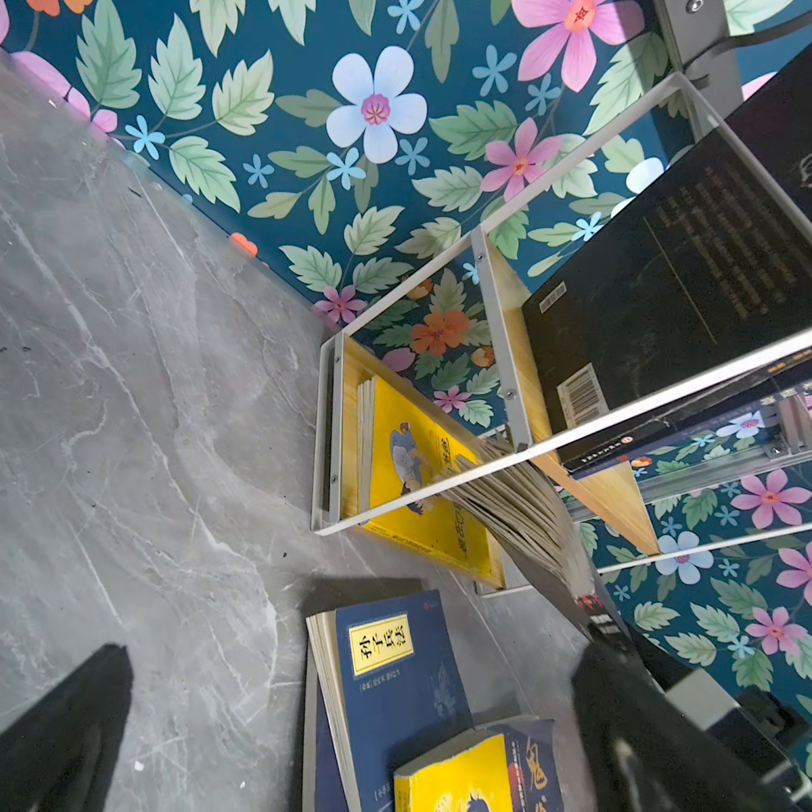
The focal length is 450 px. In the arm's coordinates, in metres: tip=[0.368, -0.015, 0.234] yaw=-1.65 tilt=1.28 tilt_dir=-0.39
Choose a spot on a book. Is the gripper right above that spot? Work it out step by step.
Book: at (379, 647)
Going straight down, the gripper lands at: (5, 749)
Offset right in the image ~ 0.229 m
Offset up in the image ~ 0.073 m
Image right, in the arm's axes = (cos(yaw), sin(yaw)) = (cos(-1.65), sin(-1.65)) = (-0.079, -0.997)
Image up, in the arm's axes = (-sin(yaw), cos(yaw)) = (0.997, -0.079)
Move = offset right * image right + offset up * image up = 0.229 * (-0.079, -0.997) + 0.073 * (0.997, -0.079) = (0.055, -0.234) m
New position = tip + move = (0.368, -0.015) + (0.055, -0.234) = (0.423, -0.249) m
Length of the move = sqrt(0.055**2 + (-0.234)**2) = 0.240 m
Lined up (within 0.02 m)? 0.240 >= 0.02, so no
